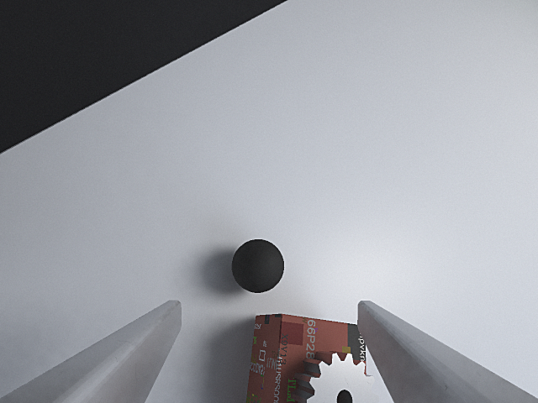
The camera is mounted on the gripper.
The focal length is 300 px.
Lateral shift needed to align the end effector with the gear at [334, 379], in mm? 40 to the right
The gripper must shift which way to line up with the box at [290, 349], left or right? right
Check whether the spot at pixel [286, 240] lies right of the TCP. Yes.
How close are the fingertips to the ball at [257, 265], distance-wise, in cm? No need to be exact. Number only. 7
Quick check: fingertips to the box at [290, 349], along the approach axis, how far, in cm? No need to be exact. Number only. 4
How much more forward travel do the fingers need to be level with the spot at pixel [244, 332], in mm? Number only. 84
